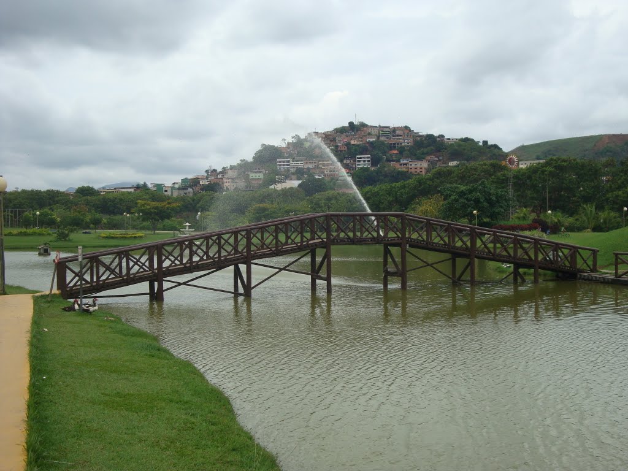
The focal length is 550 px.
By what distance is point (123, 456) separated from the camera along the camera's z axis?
349 inches

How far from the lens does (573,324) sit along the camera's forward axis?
74.8 ft

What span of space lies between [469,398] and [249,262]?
59.7 feet

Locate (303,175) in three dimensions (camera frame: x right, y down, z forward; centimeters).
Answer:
(-147, -871, 7994)

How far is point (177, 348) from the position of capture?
18484 millimetres

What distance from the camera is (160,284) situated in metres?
28.0

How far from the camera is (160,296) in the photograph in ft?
91.9

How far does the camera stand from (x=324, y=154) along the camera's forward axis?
199ft

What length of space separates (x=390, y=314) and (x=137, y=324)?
1112 cm

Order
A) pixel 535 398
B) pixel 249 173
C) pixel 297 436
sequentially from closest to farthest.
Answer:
pixel 297 436, pixel 535 398, pixel 249 173

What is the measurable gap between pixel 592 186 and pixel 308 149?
43.3 m

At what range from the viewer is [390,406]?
13.2m

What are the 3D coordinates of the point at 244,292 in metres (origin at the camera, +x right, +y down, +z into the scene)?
(-3.88, 3.16, 30.56)

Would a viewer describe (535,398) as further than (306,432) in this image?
Yes

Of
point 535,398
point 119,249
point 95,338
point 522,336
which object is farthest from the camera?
point 119,249

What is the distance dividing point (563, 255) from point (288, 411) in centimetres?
2847

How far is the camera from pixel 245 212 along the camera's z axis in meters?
79.9

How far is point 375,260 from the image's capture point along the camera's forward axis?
51438 millimetres

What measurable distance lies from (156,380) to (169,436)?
3.45 meters

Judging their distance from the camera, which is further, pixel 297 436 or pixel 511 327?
pixel 511 327

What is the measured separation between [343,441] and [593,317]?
1715 centimetres

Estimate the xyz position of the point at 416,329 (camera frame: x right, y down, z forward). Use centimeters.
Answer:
(410, 378, 2202)
